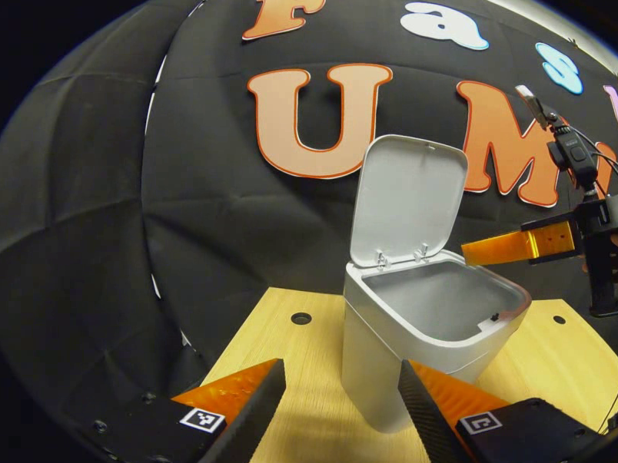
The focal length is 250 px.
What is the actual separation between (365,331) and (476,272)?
0.748ft

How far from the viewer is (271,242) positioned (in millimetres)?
703

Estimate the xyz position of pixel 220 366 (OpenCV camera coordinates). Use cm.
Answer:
(-21.2, 33.8, 45.7)

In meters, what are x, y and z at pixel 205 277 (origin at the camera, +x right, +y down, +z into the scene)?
(-0.335, 0.158, 0.732)

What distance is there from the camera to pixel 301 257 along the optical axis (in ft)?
2.390

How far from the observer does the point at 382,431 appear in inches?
11.33

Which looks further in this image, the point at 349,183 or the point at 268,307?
the point at 268,307

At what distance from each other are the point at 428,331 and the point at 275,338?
380mm

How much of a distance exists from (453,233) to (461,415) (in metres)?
0.600

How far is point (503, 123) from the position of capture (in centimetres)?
39.9

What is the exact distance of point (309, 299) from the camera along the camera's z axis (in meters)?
0.768

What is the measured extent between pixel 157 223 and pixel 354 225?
1.915 feet

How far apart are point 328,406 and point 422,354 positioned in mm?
327

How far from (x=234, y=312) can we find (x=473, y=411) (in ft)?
2.824

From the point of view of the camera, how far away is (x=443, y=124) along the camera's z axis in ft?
1.465

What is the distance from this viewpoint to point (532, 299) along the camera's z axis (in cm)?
60.9

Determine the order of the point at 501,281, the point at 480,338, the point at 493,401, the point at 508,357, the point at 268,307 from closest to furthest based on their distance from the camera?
the point at 493,401, the point at 480,338, the point at 501,281, the point at 508,357, the point at 268,307

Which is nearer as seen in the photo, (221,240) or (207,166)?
(207,166)

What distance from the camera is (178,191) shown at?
59.6 centimetres

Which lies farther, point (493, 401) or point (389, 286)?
point (389, 286)

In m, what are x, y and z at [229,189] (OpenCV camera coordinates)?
(-0.209, -0.128, 0.618)

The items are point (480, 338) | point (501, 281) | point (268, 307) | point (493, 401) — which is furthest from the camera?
point (268, 307)

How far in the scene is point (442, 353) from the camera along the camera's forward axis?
17.4cm
